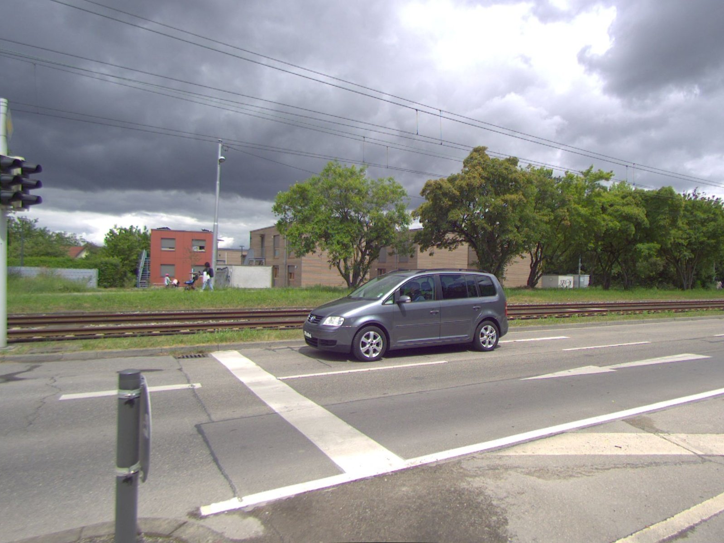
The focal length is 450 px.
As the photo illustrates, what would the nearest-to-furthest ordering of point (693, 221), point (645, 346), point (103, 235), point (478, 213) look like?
point (645, 346) < point (478, 213) < point (693, 221) < point (103, 235)

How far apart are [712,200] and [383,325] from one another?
42.4 m

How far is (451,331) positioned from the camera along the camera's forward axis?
8.65m

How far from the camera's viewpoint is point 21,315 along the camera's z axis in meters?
14.3

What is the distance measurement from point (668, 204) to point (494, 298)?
30.0m

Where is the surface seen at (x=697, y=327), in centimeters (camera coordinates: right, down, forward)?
(956, 154, 1216)

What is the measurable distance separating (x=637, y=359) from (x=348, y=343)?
513 cm

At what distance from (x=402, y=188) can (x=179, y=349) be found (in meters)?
17.7

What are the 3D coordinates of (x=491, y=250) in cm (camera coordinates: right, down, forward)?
(797, -127, 2698)

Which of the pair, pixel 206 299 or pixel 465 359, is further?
pixel 206 299

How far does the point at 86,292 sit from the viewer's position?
63.5 ft

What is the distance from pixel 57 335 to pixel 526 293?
21.7 metres

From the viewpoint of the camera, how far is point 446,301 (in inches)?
336

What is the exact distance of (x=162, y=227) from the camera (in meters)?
51.9

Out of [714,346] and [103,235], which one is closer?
[714,346]

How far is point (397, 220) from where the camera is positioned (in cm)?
2480

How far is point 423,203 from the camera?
25.3 m

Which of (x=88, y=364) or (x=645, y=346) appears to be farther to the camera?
(x=645, y=346)

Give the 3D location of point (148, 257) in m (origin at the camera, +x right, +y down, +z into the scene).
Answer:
(-23.86, -1.55, 51.47)

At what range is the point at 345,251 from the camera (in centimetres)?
2246

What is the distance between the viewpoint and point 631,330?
456 inches

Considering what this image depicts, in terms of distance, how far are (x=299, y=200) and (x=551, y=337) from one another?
15.1 metres

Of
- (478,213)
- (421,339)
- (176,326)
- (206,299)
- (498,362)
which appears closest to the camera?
(498,362)
